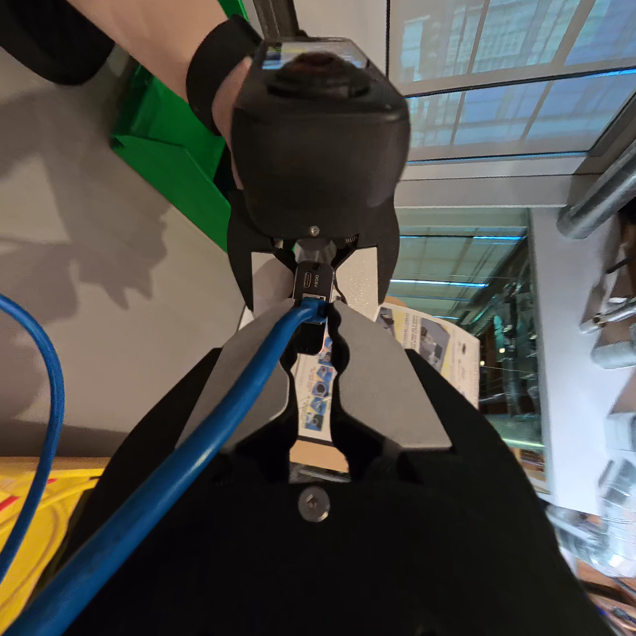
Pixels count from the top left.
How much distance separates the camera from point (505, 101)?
about 247.6 centimetres
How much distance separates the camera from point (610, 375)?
about 231.5 centimetres
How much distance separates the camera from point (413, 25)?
about 211.4 centimetres
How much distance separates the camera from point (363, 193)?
about 6.7 centimetres
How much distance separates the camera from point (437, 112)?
about 266.1 centimetres
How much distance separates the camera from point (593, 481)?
about 209.2 centimetres
